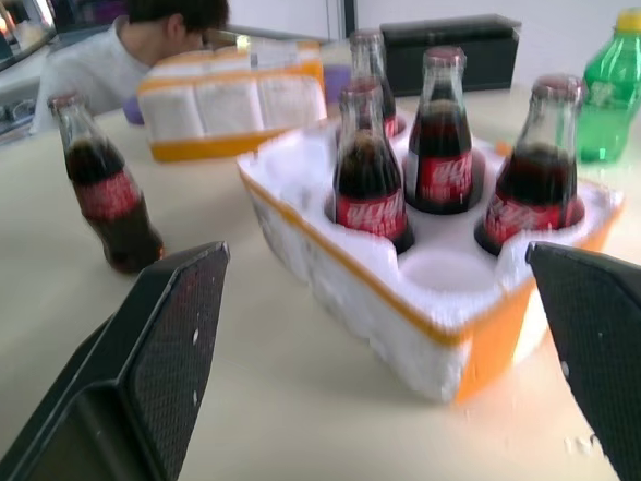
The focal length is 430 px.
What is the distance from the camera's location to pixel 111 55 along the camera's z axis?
35.61 inches

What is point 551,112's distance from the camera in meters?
0.240

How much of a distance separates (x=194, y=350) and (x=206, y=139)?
1.718 feet

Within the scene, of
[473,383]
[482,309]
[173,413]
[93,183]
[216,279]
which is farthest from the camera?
[93,183]

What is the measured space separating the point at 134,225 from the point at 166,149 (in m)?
0.232

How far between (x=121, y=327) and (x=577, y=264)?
0.270 feet

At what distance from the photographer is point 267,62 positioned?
1.833ft

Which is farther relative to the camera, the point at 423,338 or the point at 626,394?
the point at 423,338

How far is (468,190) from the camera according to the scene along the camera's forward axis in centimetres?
32.9

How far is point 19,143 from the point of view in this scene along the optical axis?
714 millimetres

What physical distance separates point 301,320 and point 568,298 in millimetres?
270

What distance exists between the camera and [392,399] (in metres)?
0.281

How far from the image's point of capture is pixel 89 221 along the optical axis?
14.30 inches

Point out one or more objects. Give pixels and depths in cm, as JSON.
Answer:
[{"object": "person", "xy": [179, 4], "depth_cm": 85.7}]

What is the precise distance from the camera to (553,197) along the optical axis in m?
0.260

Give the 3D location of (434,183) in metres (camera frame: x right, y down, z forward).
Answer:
(0.085, -0.042, 0.322)

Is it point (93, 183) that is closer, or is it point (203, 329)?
point (203, 329)

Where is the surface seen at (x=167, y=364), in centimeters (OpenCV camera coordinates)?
(-2.4, 1.9, 6.7)
